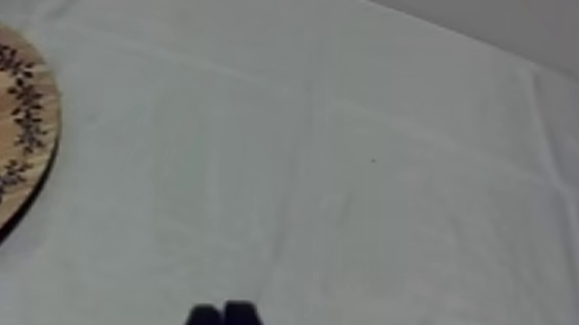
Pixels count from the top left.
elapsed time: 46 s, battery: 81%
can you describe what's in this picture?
a mostly bare, creased pale surface with part of a round, decorated wooden object at the left edge and two dark gripper tips at the bottom.
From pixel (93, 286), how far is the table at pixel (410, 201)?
About 22.1cm
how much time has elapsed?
46 seconds
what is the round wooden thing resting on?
it's resting on a pale cloth.
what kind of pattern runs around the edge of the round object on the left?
leafy
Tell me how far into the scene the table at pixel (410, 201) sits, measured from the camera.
About 41.5cm
